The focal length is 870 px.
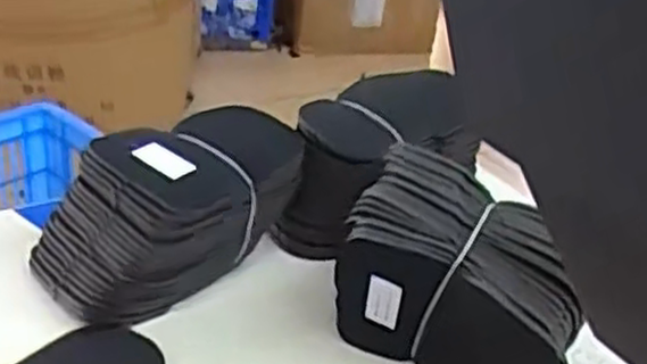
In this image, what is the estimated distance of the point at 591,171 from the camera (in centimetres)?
67.4

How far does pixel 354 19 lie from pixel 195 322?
2435 millimetres

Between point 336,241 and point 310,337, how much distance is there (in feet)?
0.282

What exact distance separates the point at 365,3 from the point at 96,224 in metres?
2.427

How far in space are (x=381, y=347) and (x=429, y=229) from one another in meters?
0.091

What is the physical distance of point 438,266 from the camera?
0.497 m

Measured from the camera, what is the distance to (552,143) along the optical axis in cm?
66.3

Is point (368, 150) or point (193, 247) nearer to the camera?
point (193, 247)

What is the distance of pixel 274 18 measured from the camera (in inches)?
114.29

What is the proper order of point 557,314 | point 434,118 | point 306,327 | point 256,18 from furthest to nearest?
point 256,18 > point 434,118 > point 306,327 > point 557,314

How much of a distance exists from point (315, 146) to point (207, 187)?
113 mm

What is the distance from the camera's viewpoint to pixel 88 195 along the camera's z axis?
538mm

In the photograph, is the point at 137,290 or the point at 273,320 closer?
the point at 137,290

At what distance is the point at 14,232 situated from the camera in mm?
605

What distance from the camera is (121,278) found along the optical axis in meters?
0.516

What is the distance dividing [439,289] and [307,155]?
164 millimetres

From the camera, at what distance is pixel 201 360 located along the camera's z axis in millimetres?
535

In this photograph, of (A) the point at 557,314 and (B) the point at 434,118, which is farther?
(B) the point at 434,118

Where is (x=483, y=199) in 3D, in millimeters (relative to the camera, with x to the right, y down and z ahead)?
(100, 11, 547)

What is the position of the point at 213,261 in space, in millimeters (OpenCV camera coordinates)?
(-71, 51, 553)

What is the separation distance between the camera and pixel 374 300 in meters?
0.529

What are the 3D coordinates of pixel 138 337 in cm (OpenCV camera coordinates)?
(-11.6, 9.7, 53.4)

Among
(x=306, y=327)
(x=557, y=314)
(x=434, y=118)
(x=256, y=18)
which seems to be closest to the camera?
(x=557, y=314)
